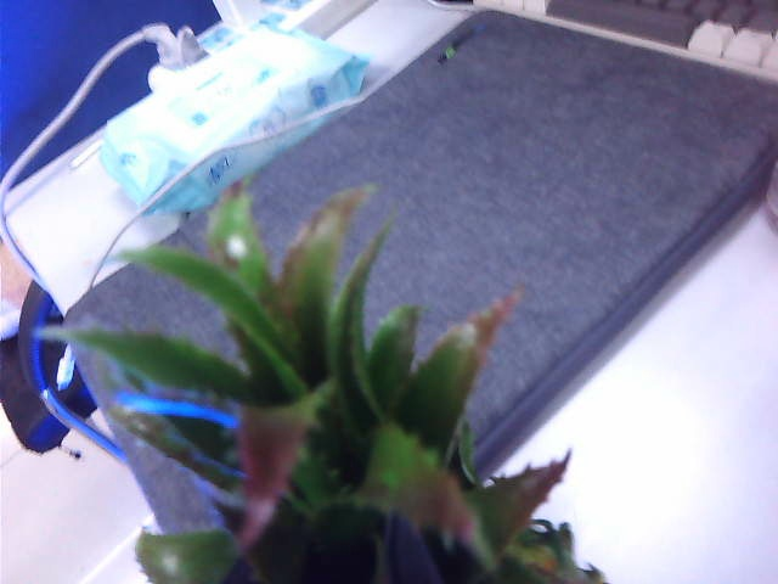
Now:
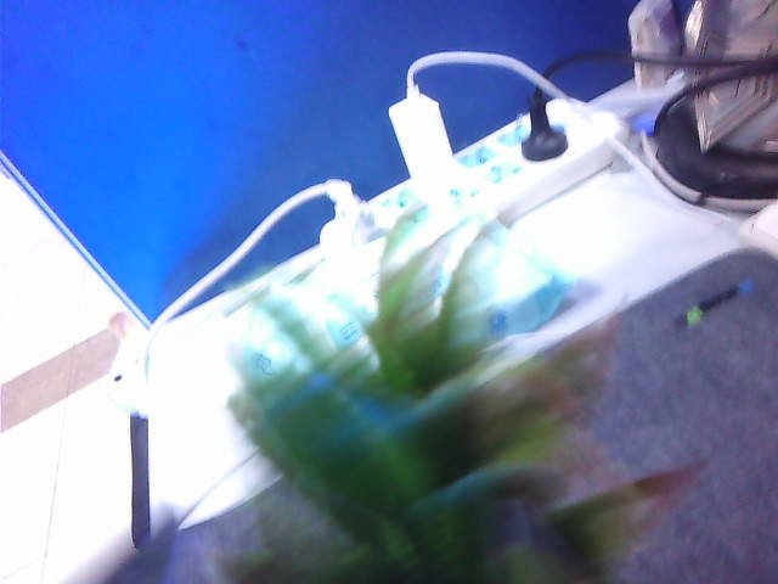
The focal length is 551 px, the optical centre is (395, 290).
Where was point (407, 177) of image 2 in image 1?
[218, 18]
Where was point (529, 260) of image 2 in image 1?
[333, 48]
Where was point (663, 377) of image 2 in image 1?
[435, 92]
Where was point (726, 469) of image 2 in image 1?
[477, 123]
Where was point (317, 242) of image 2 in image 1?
[148, 90]
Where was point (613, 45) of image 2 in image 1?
out of view
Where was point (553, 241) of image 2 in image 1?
[352, 47]
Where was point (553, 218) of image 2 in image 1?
[349, 33]
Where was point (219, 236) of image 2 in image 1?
[46, 93]
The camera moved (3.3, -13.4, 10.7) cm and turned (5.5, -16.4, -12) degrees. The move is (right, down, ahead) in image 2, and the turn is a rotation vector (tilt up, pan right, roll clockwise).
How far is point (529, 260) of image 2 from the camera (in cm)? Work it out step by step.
Match in image 1: (333, 48)
Lens distortion: small
With the camera's turn undone = (333, 48) rotated by (-5.5, 16.4, 12) degrees = (536, 113)
Disparity in y = 113 - 260 = -147 px
Pixels from centre = 113 - 290 = -177 px
Depth = (focal length * move down - pixels from centre * move ahead) / disparity = (551 * (-13.4) - (-177) * 10.7) / (-147) = (-7383.4 - (-1893.9)) / (-147) = -5489.5 / (-147) = 37.3 cm
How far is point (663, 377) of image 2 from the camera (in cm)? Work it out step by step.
Match in image 1: (435, 92)
Lens distortion: small
With the camera's turn undone = (435, 92) rotated by (-5.5, 16.4, 12) degrees = (635, 168)
Disparity in y = 168 - 377 = -209 px
Pixels from centre = 168 - 290 = -122 px
Depth = (focal length * move down - pixels from centre * move ahead) / disparity = (551 * (-13.4) - (-122) * 10.7) / (-209) = (-7383.4 - (-1305.4)) / (-209) = -6078 / (-209) = 29.1 cm
